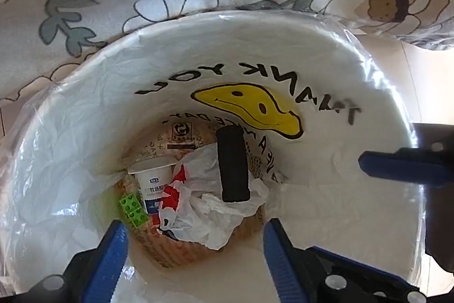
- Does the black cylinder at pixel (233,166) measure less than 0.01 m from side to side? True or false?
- False
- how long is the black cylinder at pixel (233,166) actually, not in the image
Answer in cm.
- Roughly 8.9 cm
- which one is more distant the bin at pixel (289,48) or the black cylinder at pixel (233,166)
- The black cylinder
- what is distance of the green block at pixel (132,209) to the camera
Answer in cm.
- Roughly 36.4 cm
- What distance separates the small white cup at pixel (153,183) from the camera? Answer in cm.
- Roughly 34.7 cm
